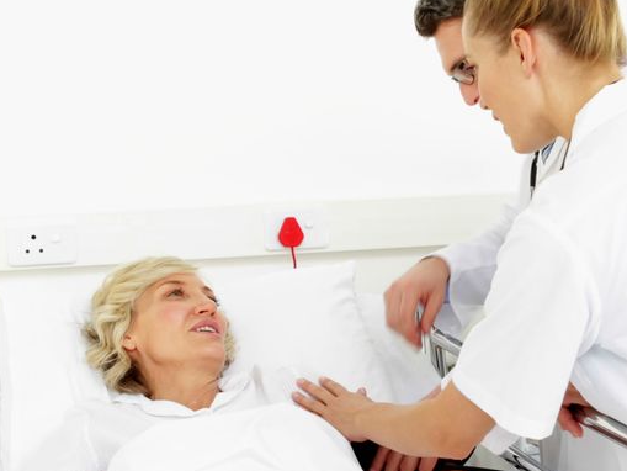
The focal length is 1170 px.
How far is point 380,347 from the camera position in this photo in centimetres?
238

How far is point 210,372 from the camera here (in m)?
2.15

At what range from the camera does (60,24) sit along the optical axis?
97.0 inches

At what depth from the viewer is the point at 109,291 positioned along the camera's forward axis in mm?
2219

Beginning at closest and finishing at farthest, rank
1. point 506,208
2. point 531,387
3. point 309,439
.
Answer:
point 531,387, point 309,439, point 506,208

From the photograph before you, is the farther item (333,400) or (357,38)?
(357,38)

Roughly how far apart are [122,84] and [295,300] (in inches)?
23.3

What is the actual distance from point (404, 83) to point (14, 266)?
92 centimetres

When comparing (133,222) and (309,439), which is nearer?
(309,439)

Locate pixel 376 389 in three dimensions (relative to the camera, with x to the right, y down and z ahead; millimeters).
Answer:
(122, 296, 2259)

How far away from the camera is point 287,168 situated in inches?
102

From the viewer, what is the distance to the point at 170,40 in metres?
2.51

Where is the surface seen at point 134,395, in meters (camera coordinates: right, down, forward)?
(-0.32, 0.29, 2.14)

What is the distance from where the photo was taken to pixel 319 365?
2.27 m

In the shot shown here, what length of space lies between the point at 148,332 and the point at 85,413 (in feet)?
0.63

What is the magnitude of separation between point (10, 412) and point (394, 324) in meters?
0.69

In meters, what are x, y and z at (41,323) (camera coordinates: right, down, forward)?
(-0.50, 0.16, 2.22)

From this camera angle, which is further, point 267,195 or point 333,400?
point 267,195

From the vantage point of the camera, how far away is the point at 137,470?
176cm

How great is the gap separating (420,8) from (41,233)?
931mm

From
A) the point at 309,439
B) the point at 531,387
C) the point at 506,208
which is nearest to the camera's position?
the point at 531,387

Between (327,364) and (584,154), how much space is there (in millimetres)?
945

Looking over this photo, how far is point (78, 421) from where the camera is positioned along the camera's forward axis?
2.00 metres
